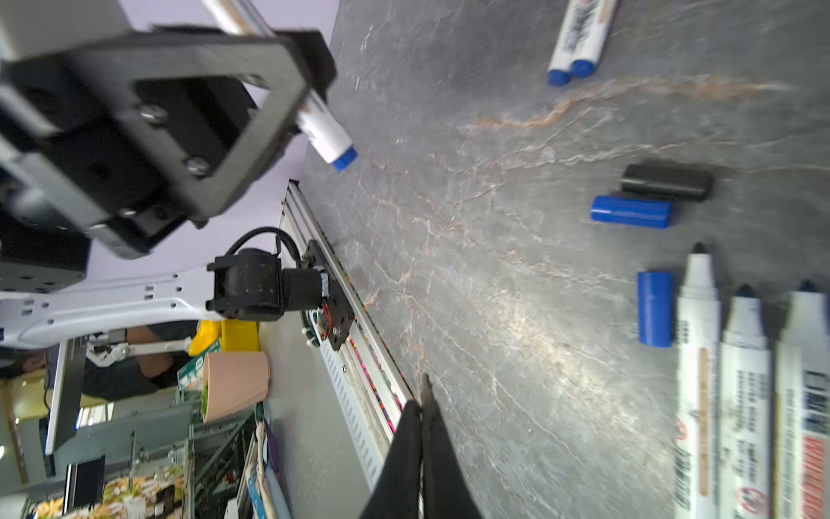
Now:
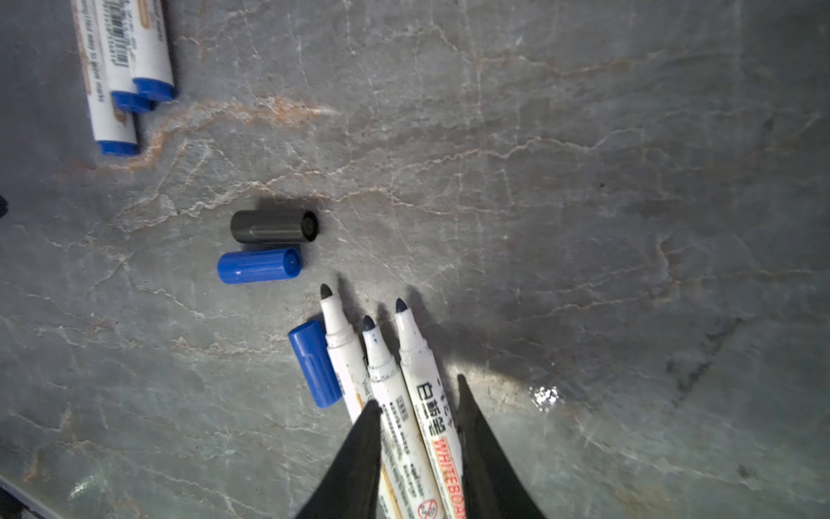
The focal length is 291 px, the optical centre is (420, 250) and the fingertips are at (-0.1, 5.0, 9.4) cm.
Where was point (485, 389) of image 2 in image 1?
out of view
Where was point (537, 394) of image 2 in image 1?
out of view
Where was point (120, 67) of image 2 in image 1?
[565, 53]
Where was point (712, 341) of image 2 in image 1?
out of view
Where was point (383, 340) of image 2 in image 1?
[760, 312]
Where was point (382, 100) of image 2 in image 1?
out of view
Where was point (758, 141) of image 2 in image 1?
out of view
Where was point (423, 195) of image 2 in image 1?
out of view
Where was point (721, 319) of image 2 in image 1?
out of view
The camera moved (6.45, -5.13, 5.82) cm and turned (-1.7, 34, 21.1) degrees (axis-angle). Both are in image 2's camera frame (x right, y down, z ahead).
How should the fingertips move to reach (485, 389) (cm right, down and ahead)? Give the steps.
Match in image 1: out of view, so can't triangulate
Depth by eye ≈ 12.0 cm
Right of the camera ≈ 2.7 cm
Down from the camera ≈ 5.4 cm
Offset = (right, down, depth) − fingertips = (2.7, 5.4, 12.0) − (-0.1, 5.0, 9.4) = (2.8, 0.4, 2.6) cm
Between the fingers? no
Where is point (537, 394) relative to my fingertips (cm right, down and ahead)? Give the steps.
Match in image 1: out of view, so can't triangulate
Depth by eye ≈ 11.5 cm
Right of the camera ≈ 4.6 cm
Down from the camera ≈ 5.3 cm
Offset = (right, down, depth) − fingertips = (4.6, 5.3, 11.5) − (-0.1, 5.0, 9.4) = (4.7, 0.3, 2.1) cm
Between the fingers? no
